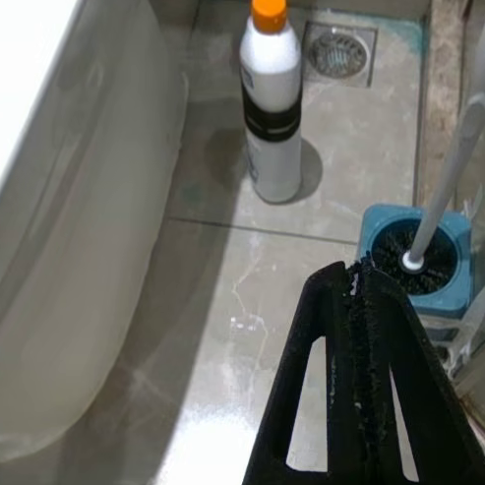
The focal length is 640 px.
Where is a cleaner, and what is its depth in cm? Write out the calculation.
Location: (271, 42)
Endpoints: (243, 95), (301, 94)
Apparent size = sqrt((301 - 243)^2 + (95 - 94)^2) = 58 px
True size ≈ 5.8 cm
Distance from the camera = focal length * true size / apparent size = 640 * 5.8 / 58 = 64.0 cm
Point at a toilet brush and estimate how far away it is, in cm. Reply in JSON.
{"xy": [419, 252], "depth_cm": 57.1}
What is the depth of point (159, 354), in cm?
73.9
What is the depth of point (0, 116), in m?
0.359
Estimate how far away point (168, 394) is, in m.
0.724
